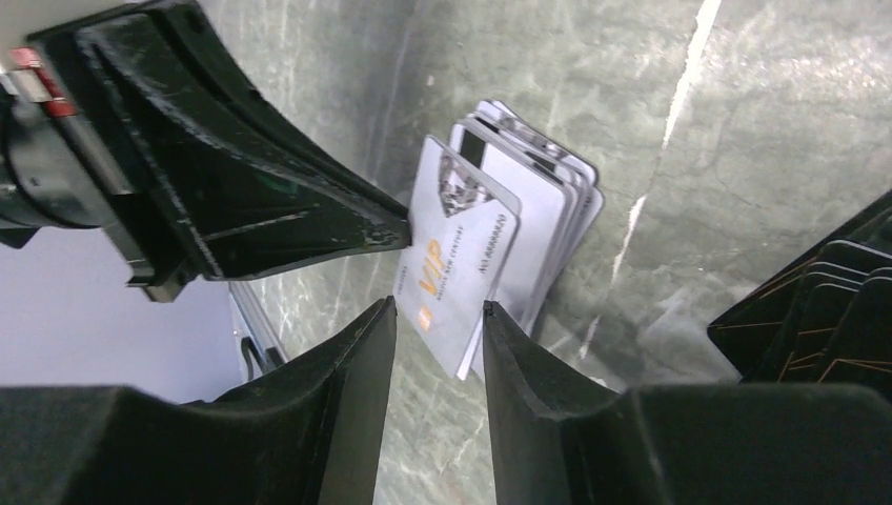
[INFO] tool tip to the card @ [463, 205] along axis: 3.4 centimeters
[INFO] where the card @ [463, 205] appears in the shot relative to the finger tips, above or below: Above
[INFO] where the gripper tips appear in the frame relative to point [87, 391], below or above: Above
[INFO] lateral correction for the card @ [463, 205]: Right: 0.9 centimeters
